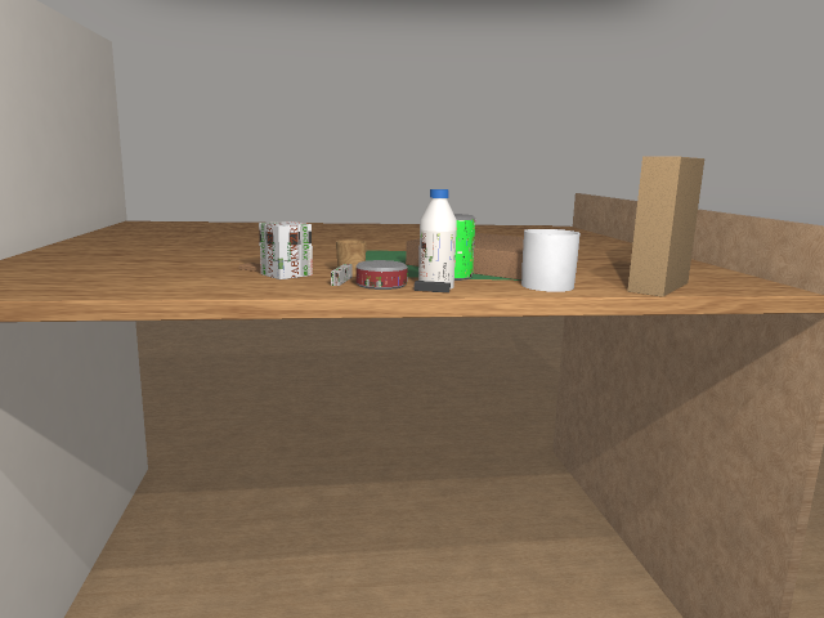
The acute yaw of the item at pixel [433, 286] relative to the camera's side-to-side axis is 11 degrees.
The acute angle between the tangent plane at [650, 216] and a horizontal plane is 90 degrees.
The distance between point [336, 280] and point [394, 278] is 96 mm.
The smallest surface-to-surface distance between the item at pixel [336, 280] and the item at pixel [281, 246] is 58 mm.
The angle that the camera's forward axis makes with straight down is 76 degrees.
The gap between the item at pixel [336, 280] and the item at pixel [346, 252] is 12 mm.
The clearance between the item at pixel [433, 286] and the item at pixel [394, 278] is 21 mm.
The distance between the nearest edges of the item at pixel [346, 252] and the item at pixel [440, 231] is 120 mm.
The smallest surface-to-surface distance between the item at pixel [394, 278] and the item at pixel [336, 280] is 20 mm.
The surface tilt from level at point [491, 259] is 90 degrees.
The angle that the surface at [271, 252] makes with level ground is 90 degrees.
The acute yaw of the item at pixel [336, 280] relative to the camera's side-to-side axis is 80 degrees.
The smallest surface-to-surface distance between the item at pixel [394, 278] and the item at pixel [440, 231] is 18 mm.
